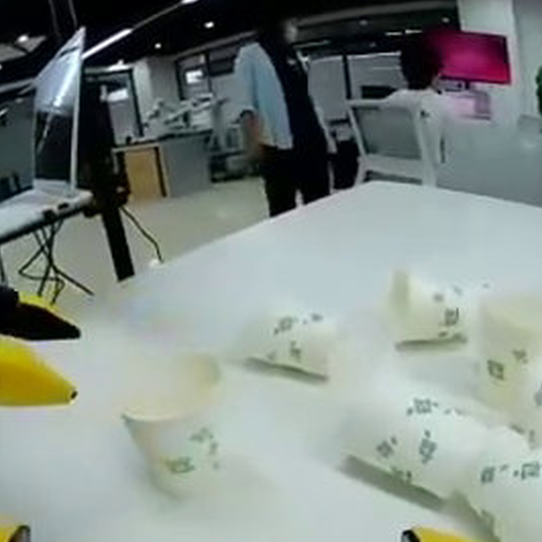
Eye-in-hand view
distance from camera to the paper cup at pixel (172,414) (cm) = 24.8
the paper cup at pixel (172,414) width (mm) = 58
